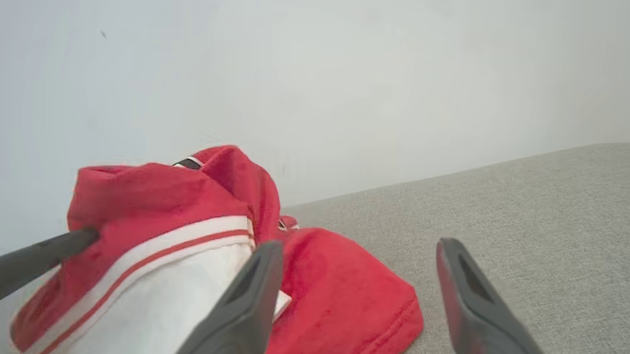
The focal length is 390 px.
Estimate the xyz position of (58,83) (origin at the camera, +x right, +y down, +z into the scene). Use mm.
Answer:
(-372, -132, 644)

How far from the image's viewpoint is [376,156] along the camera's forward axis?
619 millimetres

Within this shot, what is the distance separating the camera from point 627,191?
1.015ft

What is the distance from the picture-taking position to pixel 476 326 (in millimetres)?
73

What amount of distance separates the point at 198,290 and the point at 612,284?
255mm

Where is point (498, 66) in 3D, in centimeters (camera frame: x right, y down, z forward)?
(26.5, -16.1, 55.4)

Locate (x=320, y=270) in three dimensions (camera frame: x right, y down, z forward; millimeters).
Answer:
(3, 56, 232)

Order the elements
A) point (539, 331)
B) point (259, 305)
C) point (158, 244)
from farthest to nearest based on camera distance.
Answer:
point (158, 244) → point (539, 331) → point (259, 305)

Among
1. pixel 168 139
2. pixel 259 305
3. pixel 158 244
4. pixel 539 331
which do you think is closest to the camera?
pixel 259 305

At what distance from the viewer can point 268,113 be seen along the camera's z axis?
62.0cm

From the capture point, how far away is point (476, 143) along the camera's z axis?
0.59 m

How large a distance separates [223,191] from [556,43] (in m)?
0.53

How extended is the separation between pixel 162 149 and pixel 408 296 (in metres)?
0.54

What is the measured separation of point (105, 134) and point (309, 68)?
0.34m

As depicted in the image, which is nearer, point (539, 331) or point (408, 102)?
point (539, 331)

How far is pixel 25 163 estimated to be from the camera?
693 mm

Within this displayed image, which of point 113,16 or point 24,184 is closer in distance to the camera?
point 113,16

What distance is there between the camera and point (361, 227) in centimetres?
36.5

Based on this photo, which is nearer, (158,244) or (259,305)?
(259,305)

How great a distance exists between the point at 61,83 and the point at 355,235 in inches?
21.03

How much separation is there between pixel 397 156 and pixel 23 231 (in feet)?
2.19

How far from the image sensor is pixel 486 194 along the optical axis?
0.37 m

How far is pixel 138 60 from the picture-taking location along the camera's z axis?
2.031ft
